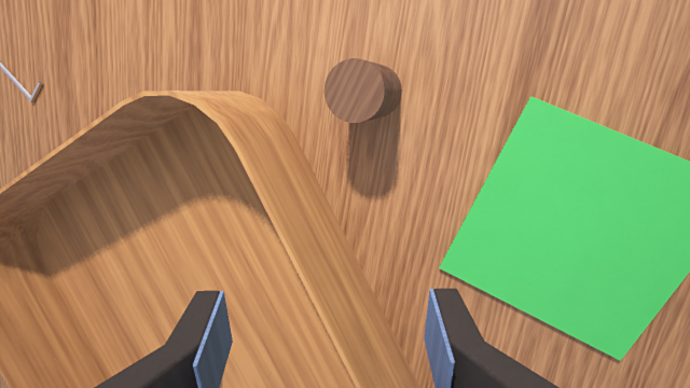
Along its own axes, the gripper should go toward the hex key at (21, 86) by twenty-one centimetres left and two centimetres up.
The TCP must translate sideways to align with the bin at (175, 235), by ten centimetres left.
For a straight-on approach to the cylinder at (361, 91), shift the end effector one centimetre right and four centimetres up.
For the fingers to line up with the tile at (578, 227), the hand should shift twelve centimetres right.
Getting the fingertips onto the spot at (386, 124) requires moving three centimetres right, two centimetres up and twelve centimetres forward.
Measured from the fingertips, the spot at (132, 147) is twenty-one centimetres away.
